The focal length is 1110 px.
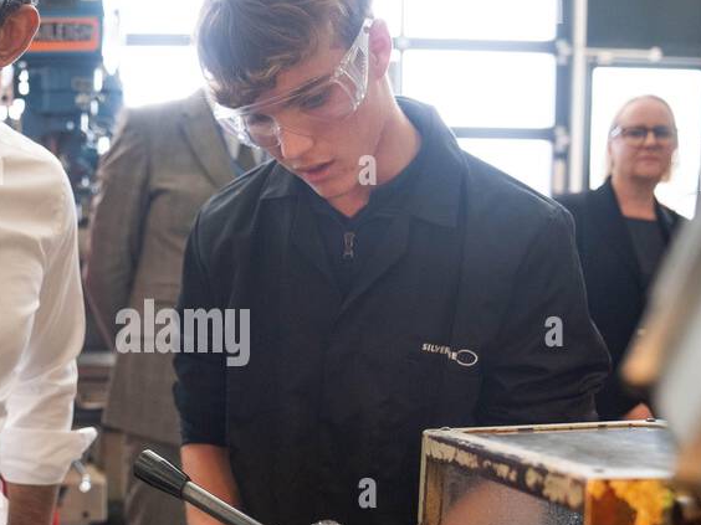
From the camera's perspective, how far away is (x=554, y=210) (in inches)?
53.4

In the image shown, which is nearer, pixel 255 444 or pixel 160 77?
pixel 255 444

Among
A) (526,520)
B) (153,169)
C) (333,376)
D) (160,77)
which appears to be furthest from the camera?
(160,77)

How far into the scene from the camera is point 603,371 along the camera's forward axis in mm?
1328

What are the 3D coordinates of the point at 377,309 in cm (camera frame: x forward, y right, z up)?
(130, 3, -6)

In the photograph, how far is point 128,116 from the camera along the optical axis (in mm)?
2667

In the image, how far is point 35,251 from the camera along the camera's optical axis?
129cm

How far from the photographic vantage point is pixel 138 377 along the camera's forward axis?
2.62 metres

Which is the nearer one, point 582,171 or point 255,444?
point 255,444

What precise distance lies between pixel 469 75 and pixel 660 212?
2909 millimetres

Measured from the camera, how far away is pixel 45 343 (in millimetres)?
1441

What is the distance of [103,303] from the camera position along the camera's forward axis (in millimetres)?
2649

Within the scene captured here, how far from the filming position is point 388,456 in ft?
4.21

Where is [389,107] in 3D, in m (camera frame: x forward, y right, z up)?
(1.33, 0.04, 0.18)

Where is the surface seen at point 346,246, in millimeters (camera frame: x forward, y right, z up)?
(1326, -7, 18)

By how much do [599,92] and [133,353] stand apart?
11.9 ft

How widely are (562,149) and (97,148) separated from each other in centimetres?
296

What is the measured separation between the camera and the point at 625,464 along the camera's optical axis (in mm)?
736

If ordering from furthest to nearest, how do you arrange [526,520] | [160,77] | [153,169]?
[160,77] → [153,169] → [526,520]

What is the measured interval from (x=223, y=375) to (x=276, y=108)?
0.36 meters

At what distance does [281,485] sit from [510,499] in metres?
0.37

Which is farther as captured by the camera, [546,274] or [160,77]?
[160,77]

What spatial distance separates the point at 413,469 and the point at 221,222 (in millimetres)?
387
